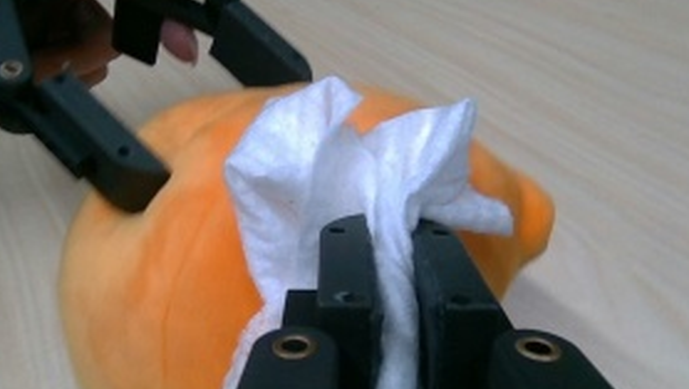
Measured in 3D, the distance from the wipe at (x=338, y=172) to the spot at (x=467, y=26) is 28.7 cm.
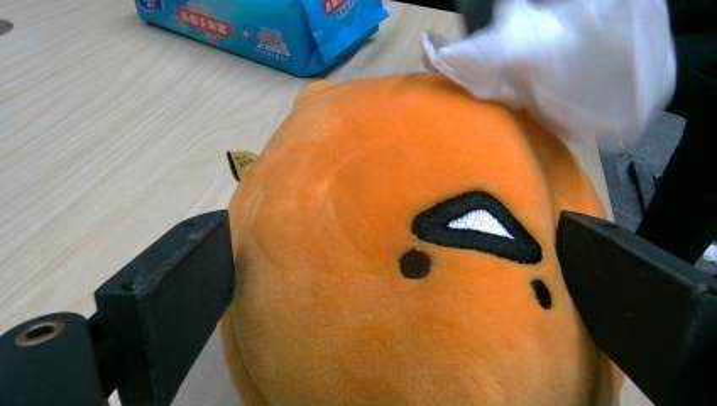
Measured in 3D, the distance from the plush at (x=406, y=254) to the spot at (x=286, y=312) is 3.1 cm.
